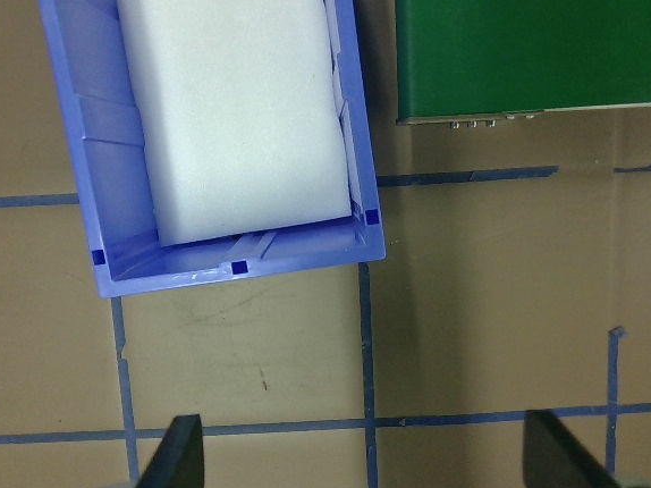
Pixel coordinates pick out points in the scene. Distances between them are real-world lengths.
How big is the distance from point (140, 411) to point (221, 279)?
0.253 m

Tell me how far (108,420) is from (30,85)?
1.105 ft

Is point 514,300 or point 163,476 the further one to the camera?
point 514,300

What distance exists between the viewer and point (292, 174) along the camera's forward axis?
1.501ft

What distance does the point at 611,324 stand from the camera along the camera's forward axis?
0.513 m

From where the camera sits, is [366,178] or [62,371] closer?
[366,178]

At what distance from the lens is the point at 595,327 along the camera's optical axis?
1.685 feet

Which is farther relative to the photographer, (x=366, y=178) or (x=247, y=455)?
(x=247, y=455)

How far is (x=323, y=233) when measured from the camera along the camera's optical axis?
0.438 meters

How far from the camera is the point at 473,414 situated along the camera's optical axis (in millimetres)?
530

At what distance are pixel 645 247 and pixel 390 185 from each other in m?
0.250

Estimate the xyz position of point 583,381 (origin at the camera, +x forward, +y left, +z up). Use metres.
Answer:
(0.523, -0.255, -0.136)

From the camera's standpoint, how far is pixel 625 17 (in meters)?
0.398

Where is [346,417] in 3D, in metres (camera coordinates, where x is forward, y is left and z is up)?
(0.533, -0.021, -0.175)

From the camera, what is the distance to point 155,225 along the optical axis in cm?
46.2

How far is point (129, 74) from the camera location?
0.441m

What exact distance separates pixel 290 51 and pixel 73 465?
0.470 m
